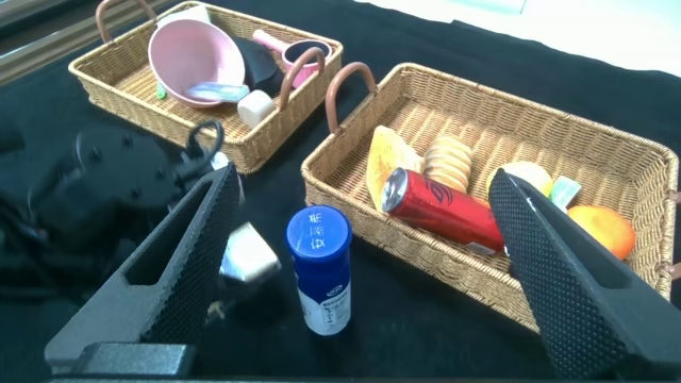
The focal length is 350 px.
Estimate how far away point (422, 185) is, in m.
0.367
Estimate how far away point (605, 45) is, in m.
0.699
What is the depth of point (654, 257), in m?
0.367
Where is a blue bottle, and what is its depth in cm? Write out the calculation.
Location: (322, 265)
Edge pixels: (294, 270), (349, 270)
Apparent span = 349 - 294 = 55 px
True span ≈ 4.3 cm
Depth = focal length × true span / apparent span = 350 × 4.3 / 55 = 27.4 cm
